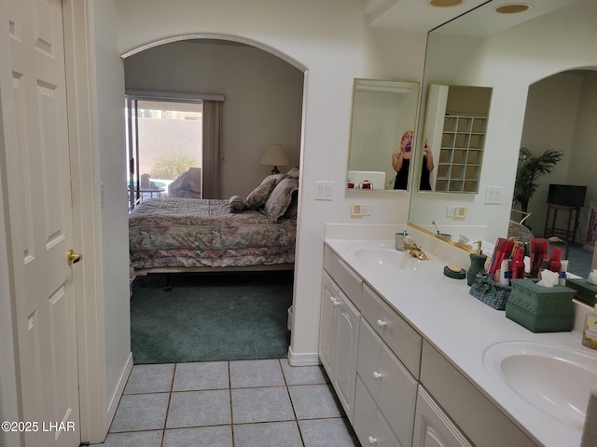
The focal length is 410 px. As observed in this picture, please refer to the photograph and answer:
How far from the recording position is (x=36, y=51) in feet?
4.68

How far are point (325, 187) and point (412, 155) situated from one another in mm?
610

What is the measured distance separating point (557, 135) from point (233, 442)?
1.99 meters

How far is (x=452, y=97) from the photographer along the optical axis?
91.7 inches

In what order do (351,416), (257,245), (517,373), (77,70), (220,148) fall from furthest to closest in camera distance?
(220,148) → (257,245) → (351,416) → (77,70) → (517,373)

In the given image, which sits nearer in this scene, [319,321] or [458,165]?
[458,165]

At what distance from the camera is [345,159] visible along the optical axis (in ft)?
8.43

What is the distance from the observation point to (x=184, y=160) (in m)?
6.29

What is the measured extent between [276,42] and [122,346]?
78.6 inches

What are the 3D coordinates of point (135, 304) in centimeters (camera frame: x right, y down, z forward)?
(-145, 72, 364)

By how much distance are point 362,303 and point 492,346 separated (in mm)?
742

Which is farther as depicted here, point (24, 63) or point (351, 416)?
point (351, 416)

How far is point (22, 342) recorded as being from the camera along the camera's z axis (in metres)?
1.21

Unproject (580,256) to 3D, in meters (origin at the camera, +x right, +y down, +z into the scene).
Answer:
(1.04, 0.12, 1.50)

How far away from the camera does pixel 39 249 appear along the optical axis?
4.74 ft

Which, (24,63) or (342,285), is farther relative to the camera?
(342,285)

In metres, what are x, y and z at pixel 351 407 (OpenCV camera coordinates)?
(0.26, 0.92, 2.04)

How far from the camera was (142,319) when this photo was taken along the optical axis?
10.9ft

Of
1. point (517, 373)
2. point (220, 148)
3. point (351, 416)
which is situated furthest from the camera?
point (220, 148)

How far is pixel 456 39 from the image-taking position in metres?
2.28

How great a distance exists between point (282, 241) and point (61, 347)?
8.19ft

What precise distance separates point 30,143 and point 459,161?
6.57 ft

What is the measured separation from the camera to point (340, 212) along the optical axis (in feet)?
8.66
